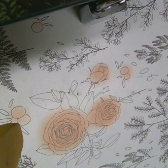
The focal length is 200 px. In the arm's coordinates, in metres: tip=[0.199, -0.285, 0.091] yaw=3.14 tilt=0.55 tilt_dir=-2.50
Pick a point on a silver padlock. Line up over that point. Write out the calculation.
Silver padlock: pixel (104, 7)
Going straight down, the gripper lands at: (59, 89)
Error right in the picture: about 0.027 m
Error up in the picture: about 0.063 m
Picture right, in the arm's axes = (cos(yaw), sin(yaw)) = (cos(3.14), sin(3.14)) = (-1.000, 0.002)
Picture up, in the arm's axes = (-sin(yaw), cos(yaw)) = (-0.002, -1.000)
Move = error right * picture right + error up * picture up = 0.027 * (-1.000, 0.002) + 0.063 * (-0.002, -1.000) = (-0.027, -0.063) m
Goal = tip + move = (0.199, -0.285) + (-0.027, -0.063) = (0.172, -0.348) m
Length of the move = sqrt((-0.027)^2 + (-0.063)^2) = 0.069 m
Lined up already (within 0.02 m)? 0.069 >= 0.02, so no
